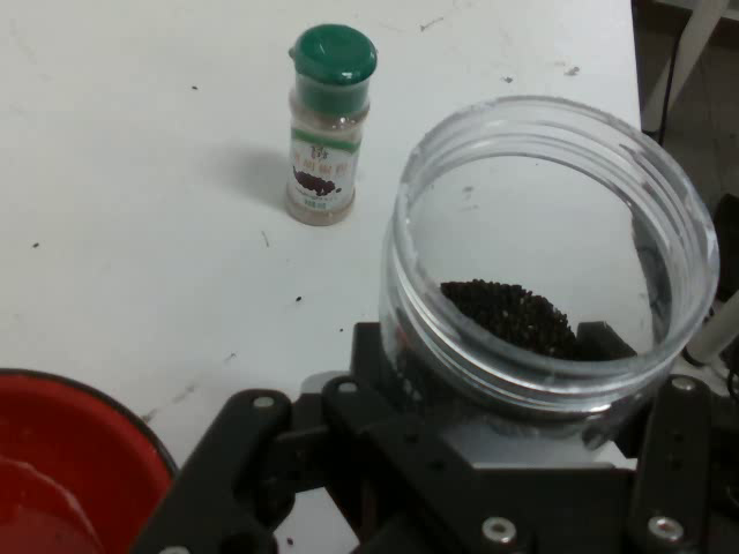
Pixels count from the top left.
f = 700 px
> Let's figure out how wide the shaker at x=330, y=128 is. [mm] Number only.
34
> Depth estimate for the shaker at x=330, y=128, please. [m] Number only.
0.321
